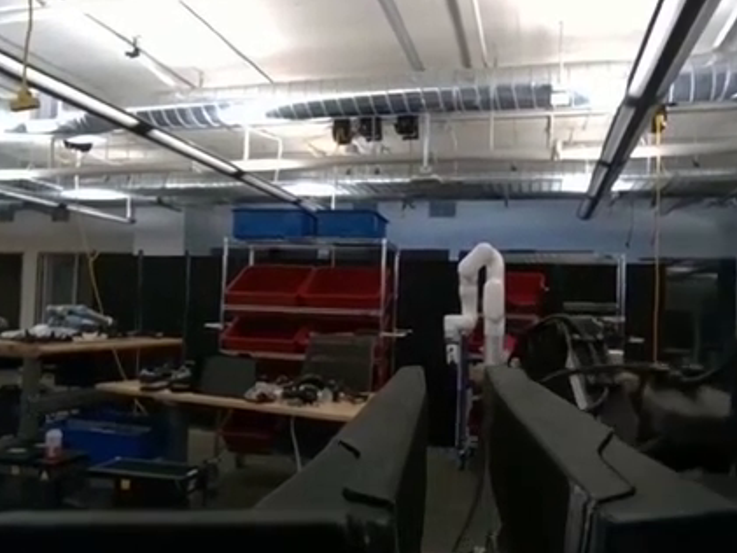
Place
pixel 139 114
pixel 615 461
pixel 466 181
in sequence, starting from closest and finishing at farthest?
1. pixel 615 461
2. pixel 139 114
3. pixel 466 181

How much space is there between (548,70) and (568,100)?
0.731 ft

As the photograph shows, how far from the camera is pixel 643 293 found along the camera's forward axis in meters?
4.212

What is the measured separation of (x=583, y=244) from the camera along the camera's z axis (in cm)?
485.8

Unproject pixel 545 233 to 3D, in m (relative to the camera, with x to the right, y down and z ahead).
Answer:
(1.561, -0.377, 4.933)

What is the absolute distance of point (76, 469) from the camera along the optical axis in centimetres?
253.5

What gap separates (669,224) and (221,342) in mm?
3805

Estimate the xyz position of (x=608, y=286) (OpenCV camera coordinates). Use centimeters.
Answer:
(179.9, 7.2, 415.1)

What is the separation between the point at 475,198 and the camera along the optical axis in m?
5.060

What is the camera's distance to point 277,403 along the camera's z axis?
2807mm

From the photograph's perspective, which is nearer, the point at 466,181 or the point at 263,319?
the point at 263,319

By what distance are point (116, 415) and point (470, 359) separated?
7.011 ft

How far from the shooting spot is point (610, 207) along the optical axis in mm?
4876

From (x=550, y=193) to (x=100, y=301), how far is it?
4019mm

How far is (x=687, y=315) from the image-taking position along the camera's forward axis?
15.128 feet

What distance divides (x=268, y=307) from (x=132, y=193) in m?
2.384

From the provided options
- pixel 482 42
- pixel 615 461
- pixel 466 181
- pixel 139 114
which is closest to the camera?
pixel 615 461

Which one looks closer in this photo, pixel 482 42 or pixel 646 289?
pixel 482 42

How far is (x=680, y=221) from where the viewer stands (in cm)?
475.4

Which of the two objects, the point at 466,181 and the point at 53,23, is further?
the point at 466,181

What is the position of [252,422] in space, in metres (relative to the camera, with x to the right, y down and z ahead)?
(-0.708, 0.902, 3.502)

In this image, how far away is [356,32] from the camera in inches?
142.83

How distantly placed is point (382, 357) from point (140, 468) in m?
1.546
